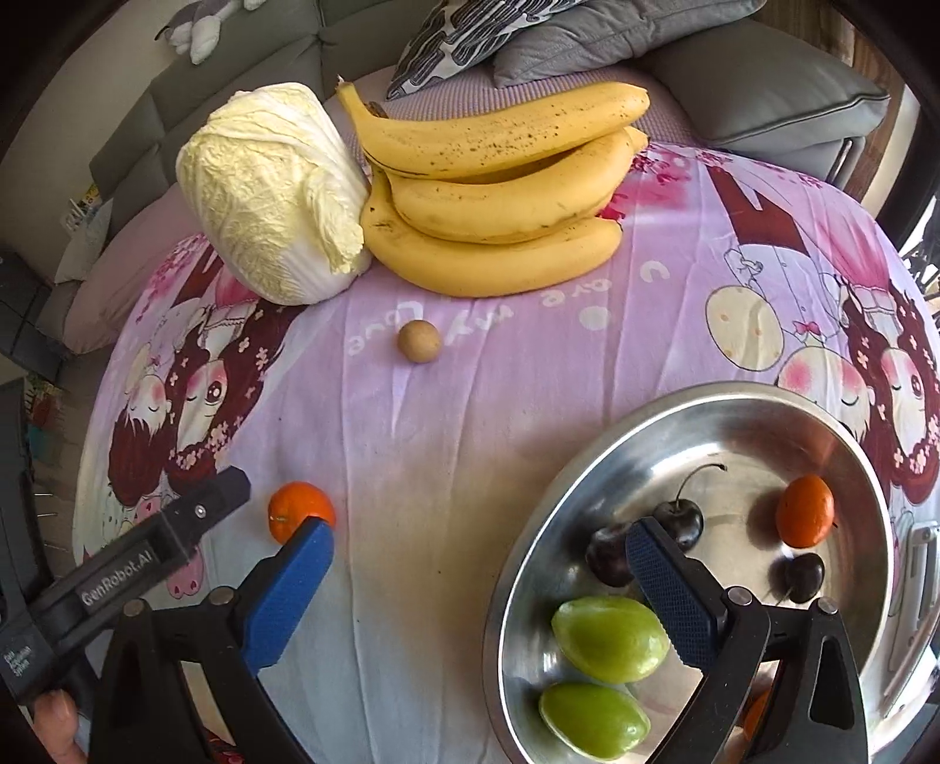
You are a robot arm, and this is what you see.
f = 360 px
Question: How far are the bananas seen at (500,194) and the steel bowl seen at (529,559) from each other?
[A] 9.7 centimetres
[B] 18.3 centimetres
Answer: B

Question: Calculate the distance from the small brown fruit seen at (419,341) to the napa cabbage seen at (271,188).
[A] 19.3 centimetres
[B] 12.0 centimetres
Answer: B

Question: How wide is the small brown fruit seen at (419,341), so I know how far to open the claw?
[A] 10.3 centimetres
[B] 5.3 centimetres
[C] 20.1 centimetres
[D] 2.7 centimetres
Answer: D

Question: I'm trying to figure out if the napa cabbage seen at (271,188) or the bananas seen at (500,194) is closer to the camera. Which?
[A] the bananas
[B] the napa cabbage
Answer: B

